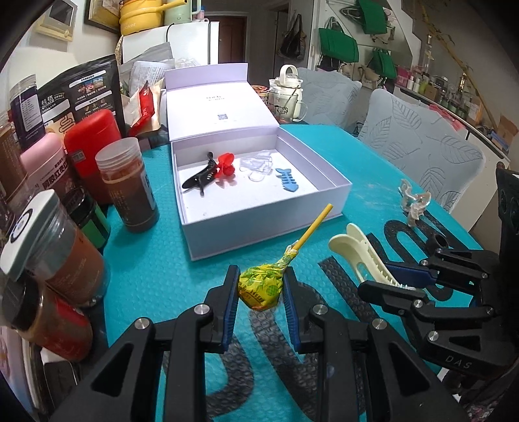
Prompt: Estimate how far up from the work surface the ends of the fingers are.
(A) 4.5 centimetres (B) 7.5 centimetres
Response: B

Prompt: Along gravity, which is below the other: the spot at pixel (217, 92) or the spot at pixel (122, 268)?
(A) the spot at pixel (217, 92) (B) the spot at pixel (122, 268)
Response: B

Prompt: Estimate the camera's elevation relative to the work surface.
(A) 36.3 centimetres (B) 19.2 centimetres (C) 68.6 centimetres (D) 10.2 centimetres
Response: B

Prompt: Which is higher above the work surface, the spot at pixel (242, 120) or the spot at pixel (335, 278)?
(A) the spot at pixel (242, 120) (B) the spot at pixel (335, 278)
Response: A

